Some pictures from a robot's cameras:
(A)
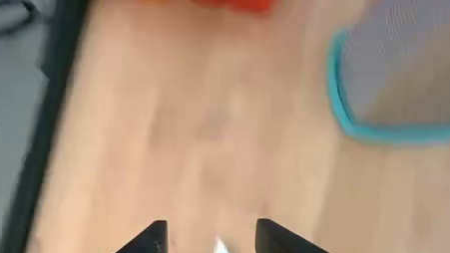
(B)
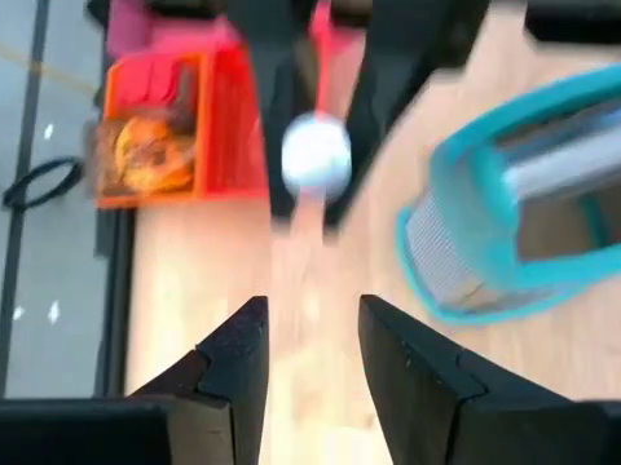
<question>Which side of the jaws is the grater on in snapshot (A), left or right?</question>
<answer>right</answer>
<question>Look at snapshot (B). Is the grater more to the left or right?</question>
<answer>right</answer>
